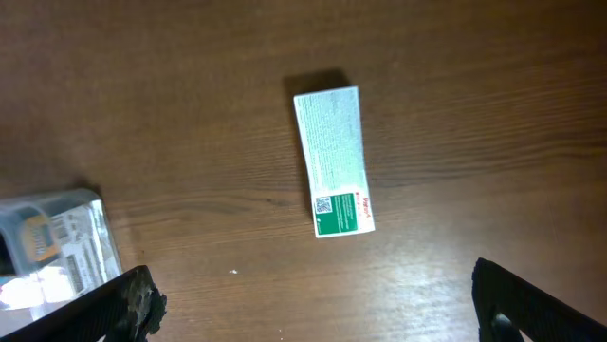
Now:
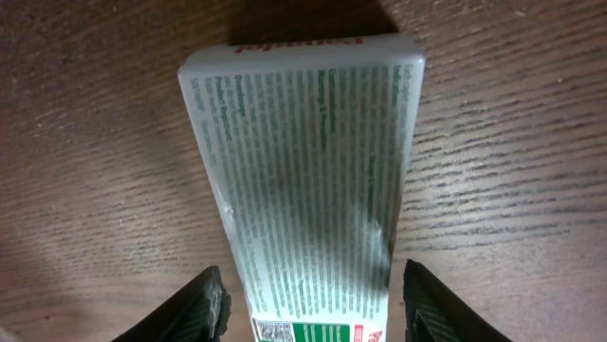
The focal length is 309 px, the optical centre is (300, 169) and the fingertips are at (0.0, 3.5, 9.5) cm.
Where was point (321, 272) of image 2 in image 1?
[339, 164]
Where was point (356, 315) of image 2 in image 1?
[355, 186]
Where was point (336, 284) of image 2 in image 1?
[345, 169]
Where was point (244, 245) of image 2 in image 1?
[311, 154]
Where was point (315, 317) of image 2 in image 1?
[339, 190]
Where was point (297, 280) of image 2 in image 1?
[330, 169]
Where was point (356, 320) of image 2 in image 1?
[355, 189]
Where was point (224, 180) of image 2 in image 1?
[305, 128]
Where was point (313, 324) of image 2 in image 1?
[338, 195]
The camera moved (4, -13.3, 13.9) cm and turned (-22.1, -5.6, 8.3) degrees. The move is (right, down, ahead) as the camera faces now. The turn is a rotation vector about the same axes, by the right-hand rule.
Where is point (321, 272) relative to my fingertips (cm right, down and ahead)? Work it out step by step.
Match in image 1: (339, 164)
Lens distortion: small
Without the rotation = (339, 164) rotated by (22.1, 5.6, -8.3) degrees = (365, 28)
Shift in y = 28 - 272 = -244 px
Pixels from centre = 28 - 169 = -141 px
Depth = (focal length * move down - pixels from centre * move ahead) / shift = (309 * (-13.3) - (-141) * 13.9) / (-244) = (-4109.7 - (-1959.9)) / (-244) = -2149.8 / (-244) = 8.8 cm
Right of the camera = (x - centre x) * depth / focal length = (321 - 300) * 8.8 / 309 = 0.6 cm
Down from the camera = (y - centre y) * depth / focal length = (272 - 169) * 8.8 / 309 = 2.9 cm
From the fingertips = (right, down, depth) - fingertips = (0.6, 2.9, 8.8) - (0.0, 3.5, 9.5) = (0.6, -0.6, -0.7) cm
Would closing now pinch that exact spot? yes
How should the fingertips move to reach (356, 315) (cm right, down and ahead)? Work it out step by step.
Match in image 1: (355, 186)
Lens distortion: small
Without the rotation = (355, 186) rotated by (22.1, 5.6, -8.3) degrees = (384, 51)
Shift in y = 51 - 315 = -264 px
Pixels from centre = 51 - 169 = -118 px
Depth = (focal length * move down - pixels from centre * move ahead) / shift = (309 * (-13.3) - (-118) * 13.9) / (-264) = (-4109.7 - (-1640.2)) / (-264) = -2469.5 / (-264) = 9.4 cm
Right of the camera = (x - centre x) * depth / focal length = (356 - 300) * 9.4 / 309 = 1.7 cm
Down from the camera = (y - centre y) * depth / focal length = (315 - 169) * 9.4 / 309 = 4.4 cm
From the fingertips = (right, down, depth) - fingertips = (1.7, 4.4, 9.4) - (0.0, 3.5, 9.5) = (1.7, 0.9, -0.1) cm
Would closing now pinch that exact spot? yes
